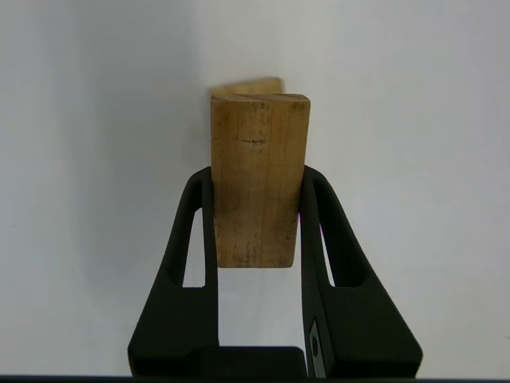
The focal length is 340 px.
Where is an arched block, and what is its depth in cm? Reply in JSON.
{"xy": [246, 85], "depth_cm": 19.6}
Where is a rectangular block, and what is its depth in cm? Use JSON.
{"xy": [259, 180], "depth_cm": 12.0}
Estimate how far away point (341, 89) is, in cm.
20.1
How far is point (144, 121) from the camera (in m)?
0.20
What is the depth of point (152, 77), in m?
0.19
